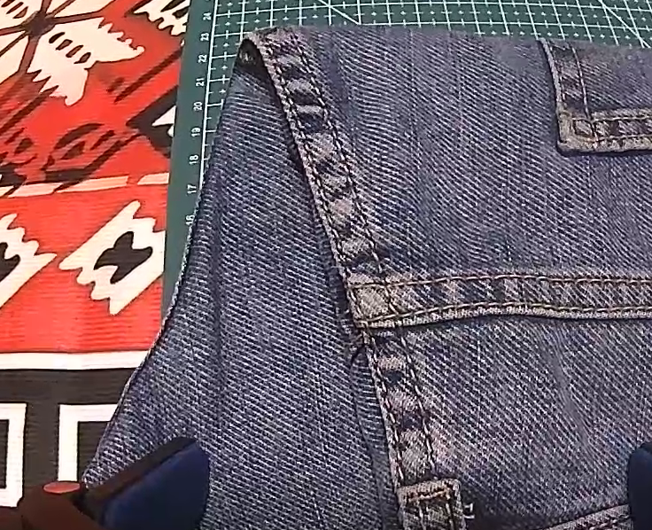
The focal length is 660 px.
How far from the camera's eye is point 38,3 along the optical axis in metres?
0.24

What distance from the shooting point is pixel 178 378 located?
15.8cm

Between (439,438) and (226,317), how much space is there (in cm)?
6.3

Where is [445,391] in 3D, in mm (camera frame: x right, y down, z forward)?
(25, 27, 136)

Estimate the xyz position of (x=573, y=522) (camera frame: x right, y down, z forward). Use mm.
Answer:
(52, 56, 127)

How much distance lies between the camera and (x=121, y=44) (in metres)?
0.22

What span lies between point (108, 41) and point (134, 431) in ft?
0.48

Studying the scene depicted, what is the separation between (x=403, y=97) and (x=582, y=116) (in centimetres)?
4.8

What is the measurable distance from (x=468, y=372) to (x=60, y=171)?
0.475ft

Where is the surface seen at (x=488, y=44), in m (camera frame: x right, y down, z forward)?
(0.045, -0.064, 0.178)

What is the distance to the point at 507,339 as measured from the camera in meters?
0.14

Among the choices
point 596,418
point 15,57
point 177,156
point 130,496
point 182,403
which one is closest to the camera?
point 130,496

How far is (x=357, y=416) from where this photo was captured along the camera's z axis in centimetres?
15.6

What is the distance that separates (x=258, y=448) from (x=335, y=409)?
2.1 cm

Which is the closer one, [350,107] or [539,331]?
[539,331]

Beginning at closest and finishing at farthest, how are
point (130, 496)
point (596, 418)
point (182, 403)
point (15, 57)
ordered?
point (130, 496) < point (596, 418) < point (182, 403) < point (15, 57)

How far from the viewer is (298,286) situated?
16.9 cm

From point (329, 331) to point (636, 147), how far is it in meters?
0.09

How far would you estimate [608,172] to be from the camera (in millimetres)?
157

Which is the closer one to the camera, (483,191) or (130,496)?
(130,496)

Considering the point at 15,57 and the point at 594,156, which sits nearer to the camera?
the point at 594,156

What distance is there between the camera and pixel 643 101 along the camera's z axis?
0.540 feet

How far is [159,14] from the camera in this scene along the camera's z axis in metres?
0.23
